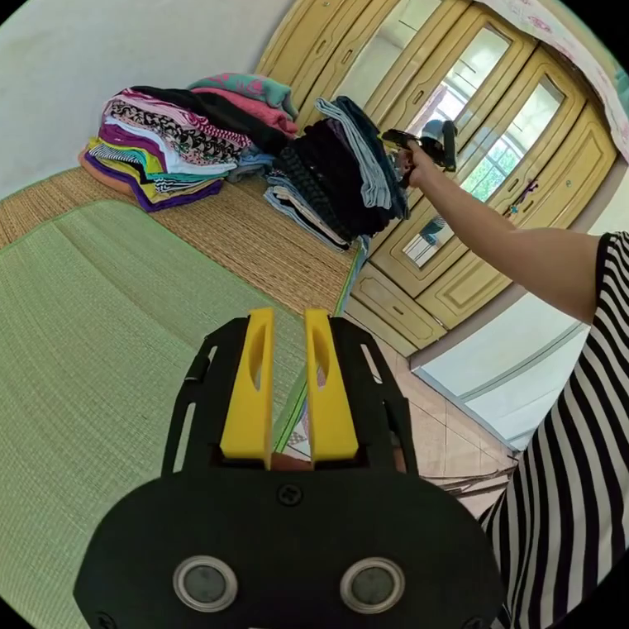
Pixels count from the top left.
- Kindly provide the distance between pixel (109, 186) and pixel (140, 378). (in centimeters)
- 76.3 cm
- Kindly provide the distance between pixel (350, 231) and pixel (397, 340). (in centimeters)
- 126.0 cm
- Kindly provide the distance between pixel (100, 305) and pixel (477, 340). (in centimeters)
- 213.3 cm
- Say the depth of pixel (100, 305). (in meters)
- 0.360 m
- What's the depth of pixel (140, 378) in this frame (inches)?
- 13.3 in
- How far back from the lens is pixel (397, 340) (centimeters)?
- 194.6 cm
